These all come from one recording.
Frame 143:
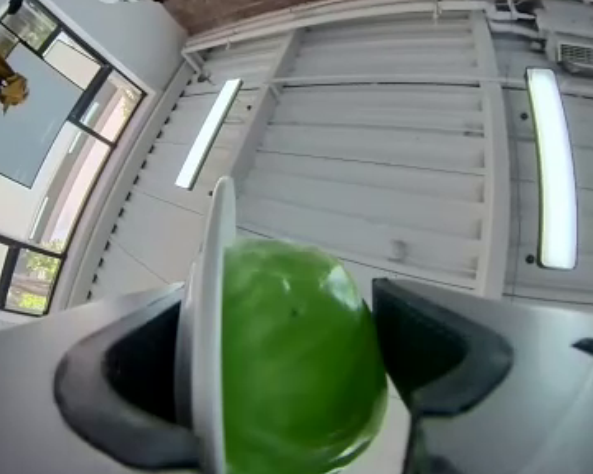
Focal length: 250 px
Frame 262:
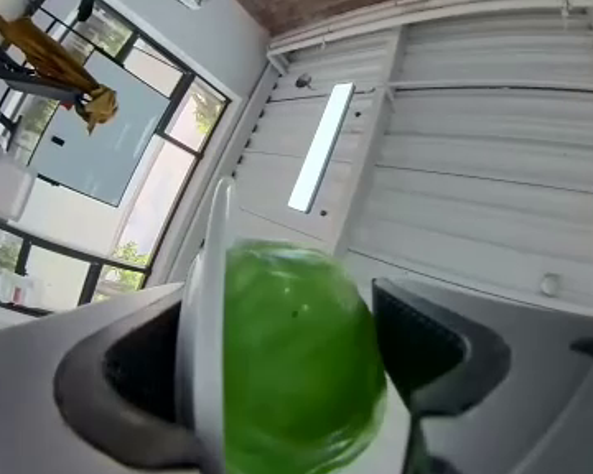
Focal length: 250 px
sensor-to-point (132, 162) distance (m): 1.93
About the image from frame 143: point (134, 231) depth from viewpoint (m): 2.59
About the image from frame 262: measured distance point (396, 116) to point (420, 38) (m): 1.00
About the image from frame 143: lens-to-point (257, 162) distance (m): 2.11
